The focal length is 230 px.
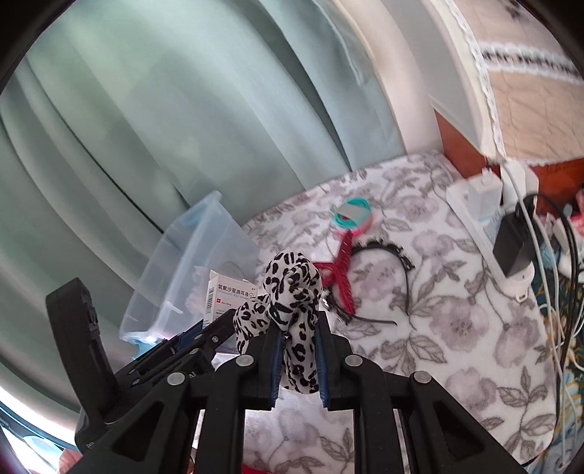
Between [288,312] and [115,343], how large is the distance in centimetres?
48.3

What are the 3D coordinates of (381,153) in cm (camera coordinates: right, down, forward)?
(18.6, -18.0, 42.9)

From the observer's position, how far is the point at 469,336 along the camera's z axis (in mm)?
166

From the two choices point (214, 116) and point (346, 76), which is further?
point (214, 116)

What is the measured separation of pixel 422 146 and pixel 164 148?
53.7 centimetres

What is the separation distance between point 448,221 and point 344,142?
245 mm

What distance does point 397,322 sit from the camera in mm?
231

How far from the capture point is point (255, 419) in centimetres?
23.5

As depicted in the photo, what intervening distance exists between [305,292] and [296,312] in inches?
0.43

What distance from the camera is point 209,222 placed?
14.14 inches

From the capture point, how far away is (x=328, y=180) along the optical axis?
0.488 m

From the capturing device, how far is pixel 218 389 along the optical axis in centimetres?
5.6

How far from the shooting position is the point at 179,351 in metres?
0.124

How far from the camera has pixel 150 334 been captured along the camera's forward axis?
223 millimetres

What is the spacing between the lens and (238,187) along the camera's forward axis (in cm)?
49.9

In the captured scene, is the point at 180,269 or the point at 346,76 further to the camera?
the point at 346,76

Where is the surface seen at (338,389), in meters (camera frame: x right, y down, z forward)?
(0.015, 0.049, 0.060)

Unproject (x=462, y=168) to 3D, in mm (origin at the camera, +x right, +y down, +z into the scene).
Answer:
(289, -125, 293)

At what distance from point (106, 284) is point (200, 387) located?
537 millimetres

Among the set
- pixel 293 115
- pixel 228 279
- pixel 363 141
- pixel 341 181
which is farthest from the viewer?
pixel 341 181

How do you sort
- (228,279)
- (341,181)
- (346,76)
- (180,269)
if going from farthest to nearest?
(341,181)
(346,76)
(180,269)
(228,279)

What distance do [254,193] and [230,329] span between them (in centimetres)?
40.1

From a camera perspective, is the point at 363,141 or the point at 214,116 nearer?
the point at 214,116
